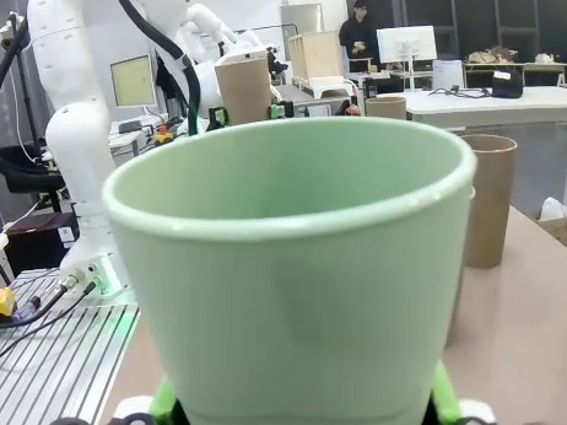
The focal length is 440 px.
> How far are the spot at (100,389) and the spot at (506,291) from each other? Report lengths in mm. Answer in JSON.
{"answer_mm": 594}
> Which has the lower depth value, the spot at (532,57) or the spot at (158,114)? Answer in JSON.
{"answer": "spot at (158,114)"}
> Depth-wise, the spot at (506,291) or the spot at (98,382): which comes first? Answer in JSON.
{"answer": "spot at (506,291)"}
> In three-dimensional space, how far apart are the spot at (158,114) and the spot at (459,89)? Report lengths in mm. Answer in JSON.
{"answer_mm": 2302}
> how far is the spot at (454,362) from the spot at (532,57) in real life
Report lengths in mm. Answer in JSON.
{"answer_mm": 7391}
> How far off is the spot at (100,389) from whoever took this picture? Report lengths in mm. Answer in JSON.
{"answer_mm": 600}
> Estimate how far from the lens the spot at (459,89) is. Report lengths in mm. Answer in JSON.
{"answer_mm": 2177}
